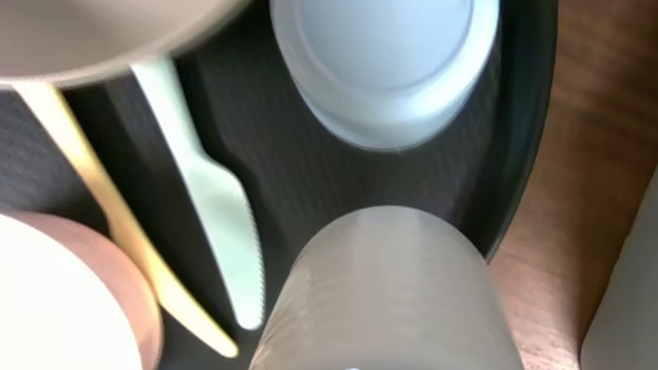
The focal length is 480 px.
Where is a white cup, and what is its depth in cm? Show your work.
Location: (384, 47)
Opposite edges: (288, 69), (482, 69)
Span in the image = 482 - 288 = 194 px
True span ~ 4.9 cm
Depth = focal length * true span / span in the image = 480 * 4.9 / 194 = 12.1 cm
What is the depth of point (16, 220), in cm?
16.7
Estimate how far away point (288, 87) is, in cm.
20.1
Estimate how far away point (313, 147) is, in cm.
20.8
